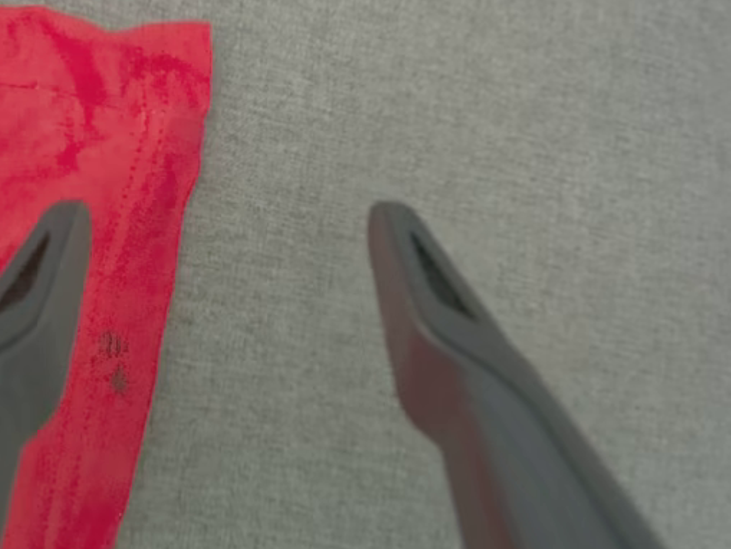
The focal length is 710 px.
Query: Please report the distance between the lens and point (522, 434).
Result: 3.1 inches.
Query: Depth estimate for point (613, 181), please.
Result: 8.7 inches.
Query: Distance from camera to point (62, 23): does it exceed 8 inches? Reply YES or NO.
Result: NO.
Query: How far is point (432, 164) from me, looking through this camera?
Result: 7.9 inches.
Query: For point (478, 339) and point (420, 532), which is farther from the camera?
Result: Point (420, 532).
